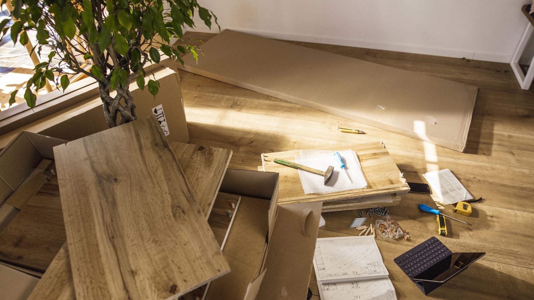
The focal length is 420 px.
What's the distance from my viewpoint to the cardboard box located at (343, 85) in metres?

2.61

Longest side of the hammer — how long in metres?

0.27

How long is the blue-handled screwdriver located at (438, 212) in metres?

0.25

